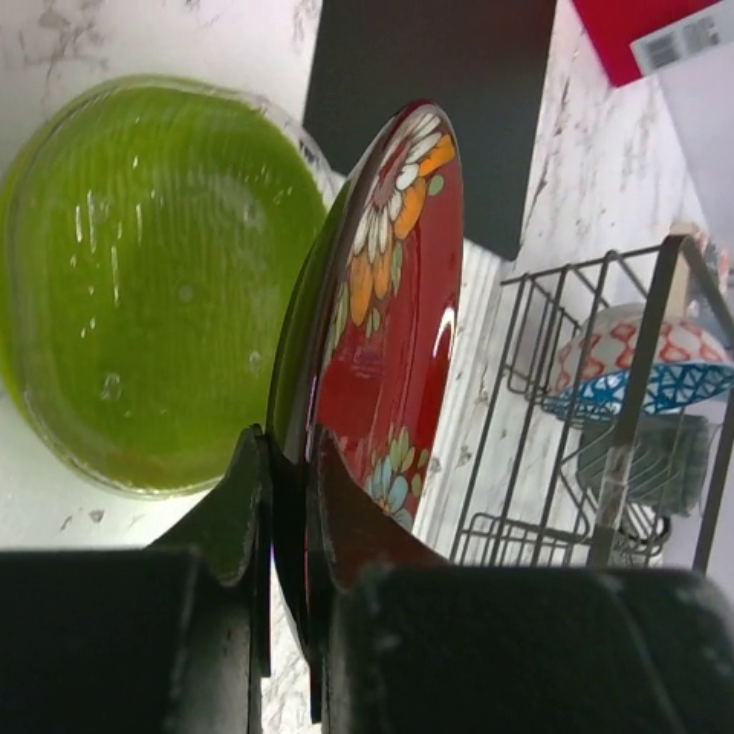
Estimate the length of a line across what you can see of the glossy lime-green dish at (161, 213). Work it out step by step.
Real size ≈ 13.8 cm
Opposite edges: (82, 471), (198, 84)
Size in pixels = sqrt((198 - 82)^2 + (471 - 84)^2) = 404 px
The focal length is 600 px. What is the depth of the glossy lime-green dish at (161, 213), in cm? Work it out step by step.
Distance from the camera = focal length * real size / size in pixels = 600 * 13.8 / 404 = 20.5 cm
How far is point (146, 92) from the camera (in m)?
0.195
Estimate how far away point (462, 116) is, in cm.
35.6
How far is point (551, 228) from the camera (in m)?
0.459
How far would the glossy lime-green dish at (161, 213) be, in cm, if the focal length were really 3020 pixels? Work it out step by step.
Distance from the camera = focal length * real size / size in pixels = 3020 * 13.8 / 404 = 103.2 cm
